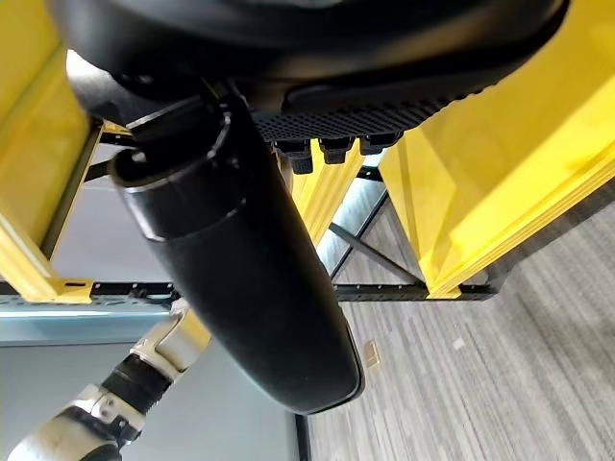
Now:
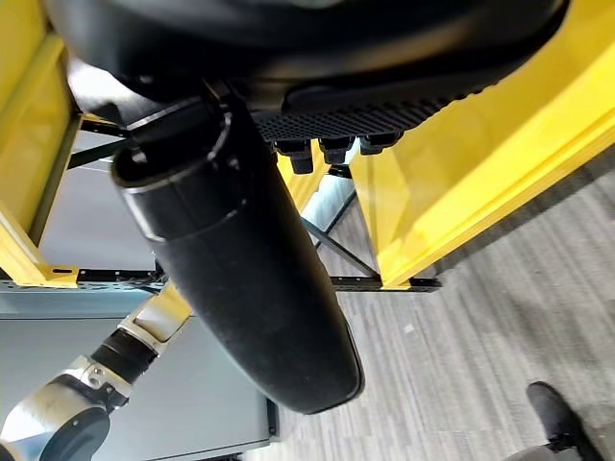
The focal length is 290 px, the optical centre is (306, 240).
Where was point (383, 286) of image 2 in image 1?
[430, 295]
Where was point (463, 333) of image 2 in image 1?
[530, 347]
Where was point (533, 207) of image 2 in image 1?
[609, 192]
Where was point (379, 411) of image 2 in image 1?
[431, 439]
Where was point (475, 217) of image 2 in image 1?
[547, 201]
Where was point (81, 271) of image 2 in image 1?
[95, 284]
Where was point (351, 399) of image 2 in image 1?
on the gripper
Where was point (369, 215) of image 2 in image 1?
[406, 218]
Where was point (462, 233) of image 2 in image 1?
[531, 223]
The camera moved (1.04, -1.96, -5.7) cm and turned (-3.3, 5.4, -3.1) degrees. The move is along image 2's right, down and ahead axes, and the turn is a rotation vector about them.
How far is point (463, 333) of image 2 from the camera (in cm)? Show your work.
Same point in image 1: (530, 347)
Lens distortion: small
Without the rotation = (530, 347) rotated by (3.3, -5.4, 3.1) degrees = (480, 333)
Parallax in x = 480 − 463 = 17 px
Pixels from centre = 480 − 306 = 174 px
Depth = (focal length × move right − pixels from centre × move ahead) / parallax = (290 × 1.04 − 174 × (-5.7)) / 17 = (301.6 − (-991.8)) / 17 = 1293.4 / 17 = 76.1 cm
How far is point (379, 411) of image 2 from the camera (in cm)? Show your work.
Same point in image 1: (431, 439)
Lens distortion: small
Without the rotation = (431, 439) rotated by (3.3, -5.4, 3.1) degrees = (386, 415)
Parallax in x = 386 − 379 = 7 px, too small to triangulate
Estimated depth ≈ 103.1 cm
